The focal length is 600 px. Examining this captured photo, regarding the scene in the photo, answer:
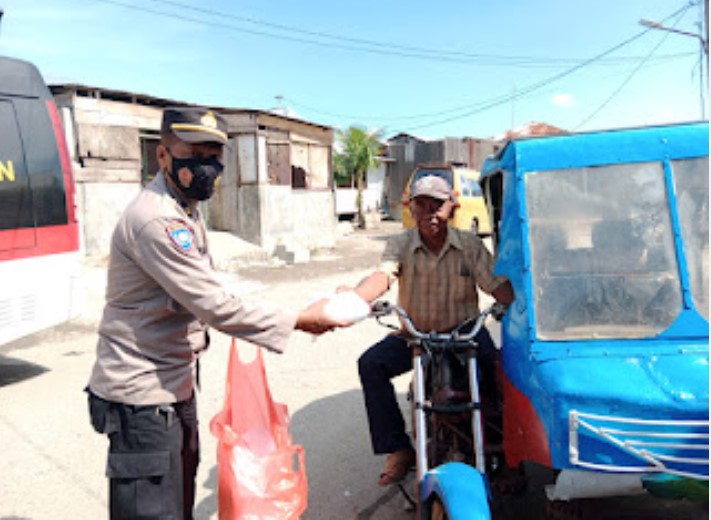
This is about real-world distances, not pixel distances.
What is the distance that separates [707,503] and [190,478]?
2169mm

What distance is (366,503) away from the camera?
3473 millimetres

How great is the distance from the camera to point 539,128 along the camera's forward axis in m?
7.20

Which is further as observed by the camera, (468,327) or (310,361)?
(310,361)

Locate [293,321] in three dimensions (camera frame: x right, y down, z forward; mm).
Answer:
(-241, 239, 2348)

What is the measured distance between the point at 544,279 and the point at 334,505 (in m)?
1.80

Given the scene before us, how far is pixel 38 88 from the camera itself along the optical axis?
19.0 feet

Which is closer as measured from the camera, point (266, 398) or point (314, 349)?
point (266, 398)

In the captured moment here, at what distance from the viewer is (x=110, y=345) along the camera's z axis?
2.21 metres

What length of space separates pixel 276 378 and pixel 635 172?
4020 millimetres

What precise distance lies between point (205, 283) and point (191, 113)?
2.09ft

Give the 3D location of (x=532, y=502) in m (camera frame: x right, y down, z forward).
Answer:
(1.00, 1.37, 3.41)

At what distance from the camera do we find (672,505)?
3172 mm

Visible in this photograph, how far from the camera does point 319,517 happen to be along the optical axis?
10.9ft

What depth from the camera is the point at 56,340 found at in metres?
7.45

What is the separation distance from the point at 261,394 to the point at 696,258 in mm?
2006

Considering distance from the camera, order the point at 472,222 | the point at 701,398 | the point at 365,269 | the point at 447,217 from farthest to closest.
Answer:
the point at 472,222 → the point at 365,269 → the point at 447,217 → the point at 701,398

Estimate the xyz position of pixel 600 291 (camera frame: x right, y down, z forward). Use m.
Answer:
(1.07, 0.14, 2.64)

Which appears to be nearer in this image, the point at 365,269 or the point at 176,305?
the point at 176,305

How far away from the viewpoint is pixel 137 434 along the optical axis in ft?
7.17

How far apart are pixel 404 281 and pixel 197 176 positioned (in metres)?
1.54

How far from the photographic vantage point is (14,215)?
17.7ft

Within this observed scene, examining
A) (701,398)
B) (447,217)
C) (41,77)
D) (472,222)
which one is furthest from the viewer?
(472,222)
